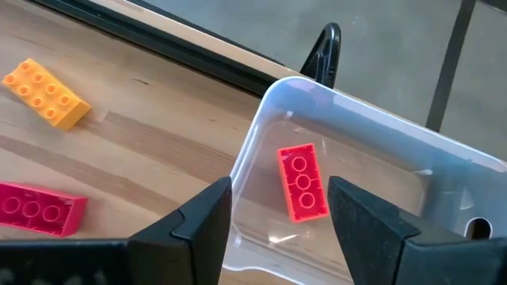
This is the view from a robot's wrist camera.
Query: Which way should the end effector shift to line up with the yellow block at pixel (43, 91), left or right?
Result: Left.
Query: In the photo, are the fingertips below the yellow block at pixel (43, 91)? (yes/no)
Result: Yes.
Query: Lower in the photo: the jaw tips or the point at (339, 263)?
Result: The point at (339, 263).
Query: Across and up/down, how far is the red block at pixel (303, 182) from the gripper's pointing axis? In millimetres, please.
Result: 29 mm to the right, 58 mm down.
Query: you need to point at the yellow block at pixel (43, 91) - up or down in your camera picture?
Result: Up.
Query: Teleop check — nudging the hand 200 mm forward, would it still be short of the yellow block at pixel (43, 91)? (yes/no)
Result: No.
